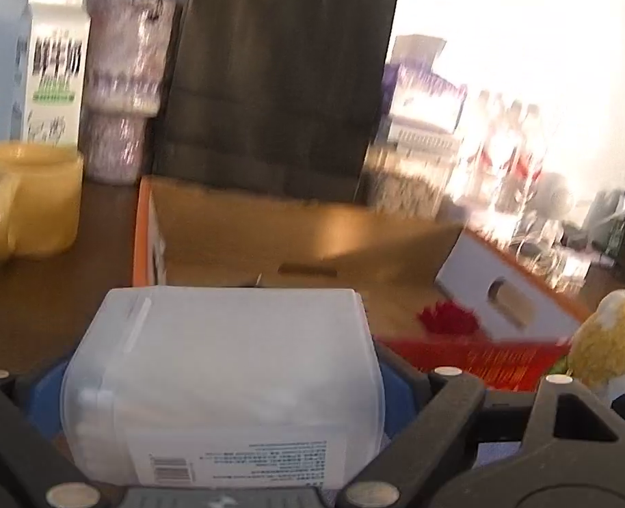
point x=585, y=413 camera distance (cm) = 9
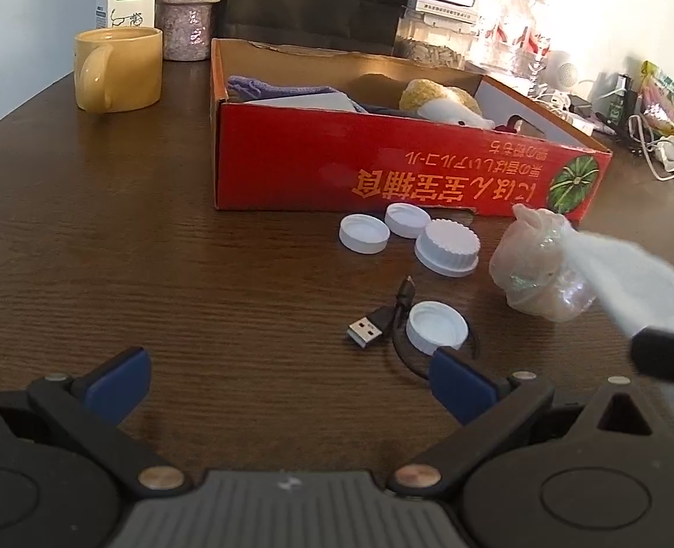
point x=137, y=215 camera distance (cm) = 25
